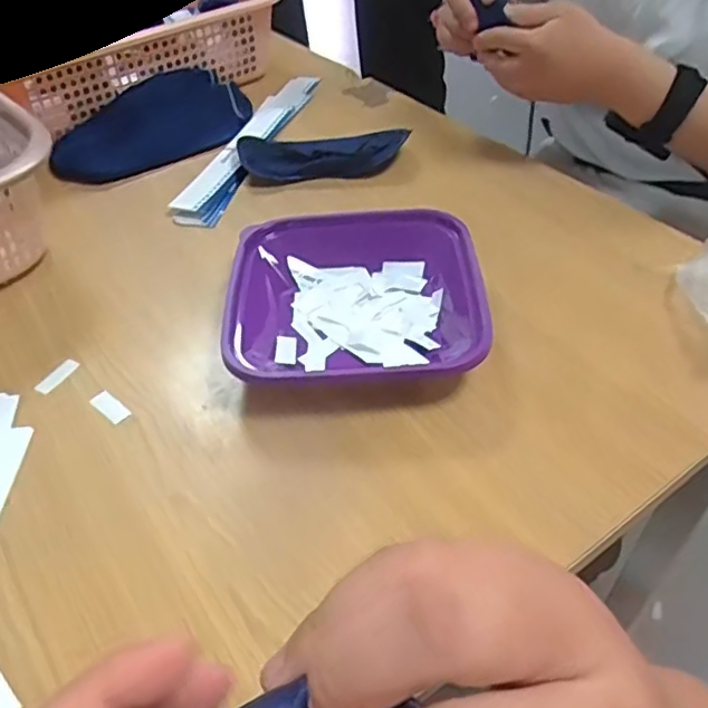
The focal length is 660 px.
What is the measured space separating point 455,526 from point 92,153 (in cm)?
55.8

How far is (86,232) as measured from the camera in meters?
0.614

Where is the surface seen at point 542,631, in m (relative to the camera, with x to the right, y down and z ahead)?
(0.044, 0.066, 0.157)

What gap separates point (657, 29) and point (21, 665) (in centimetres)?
72.4

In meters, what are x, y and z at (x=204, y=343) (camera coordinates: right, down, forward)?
(-0.112, -0.008, 0.498)

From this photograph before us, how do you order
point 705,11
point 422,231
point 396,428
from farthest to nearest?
point 705,11 → point 422,231 → point 396,428

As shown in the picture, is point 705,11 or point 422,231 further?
point 705,11

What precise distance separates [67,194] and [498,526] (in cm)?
53.3

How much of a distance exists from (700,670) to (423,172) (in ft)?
2.872

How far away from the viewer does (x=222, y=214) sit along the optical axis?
2.063 feet

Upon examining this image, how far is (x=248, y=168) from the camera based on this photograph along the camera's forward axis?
2.145ft

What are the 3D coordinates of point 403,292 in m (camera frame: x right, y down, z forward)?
(0.039, -0.049, 0.525)

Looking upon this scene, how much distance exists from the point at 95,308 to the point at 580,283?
393 millimetres

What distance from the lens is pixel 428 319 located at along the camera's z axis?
0.503 meters

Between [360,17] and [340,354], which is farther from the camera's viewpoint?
[360,17]

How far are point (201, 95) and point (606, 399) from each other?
0.563 meters

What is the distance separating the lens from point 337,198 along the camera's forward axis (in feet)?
2.092

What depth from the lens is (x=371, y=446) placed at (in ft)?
1.401

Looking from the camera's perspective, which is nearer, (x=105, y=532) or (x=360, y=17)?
(x=105, y=532)

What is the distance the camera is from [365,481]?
408mm

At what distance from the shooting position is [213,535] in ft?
1.279

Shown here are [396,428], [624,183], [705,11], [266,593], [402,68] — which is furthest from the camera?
[402,68]

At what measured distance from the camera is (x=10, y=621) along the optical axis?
35.7cm
